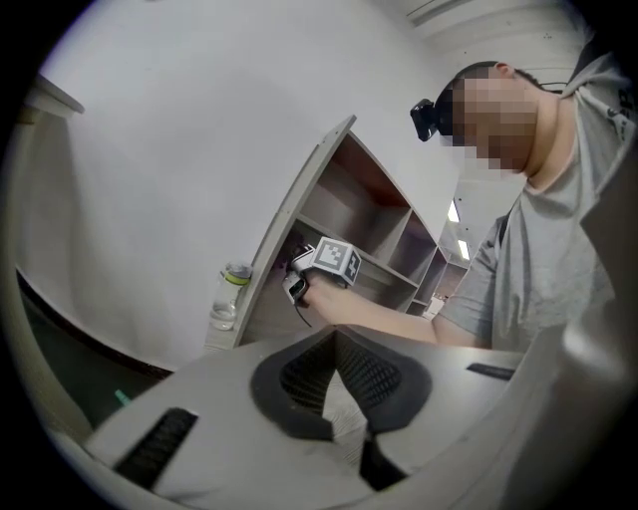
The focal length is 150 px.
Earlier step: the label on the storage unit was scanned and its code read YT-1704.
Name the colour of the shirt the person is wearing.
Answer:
Grey
Looking at this photo, is the spot at column 346, row 233 farther from the camera than the spot at column 209, row 231? Yes or no?
Answer:
Yes.
Depth check: is the spot at column 324, row 280 in front of the spot at column 402, row 239 from the camera's point of view? Yes or no?
Answer:
Yes.
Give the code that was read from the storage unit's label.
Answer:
YT-1704
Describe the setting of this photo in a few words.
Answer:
Indoor room with white walls
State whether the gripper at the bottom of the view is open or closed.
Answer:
Closed, with the tips together
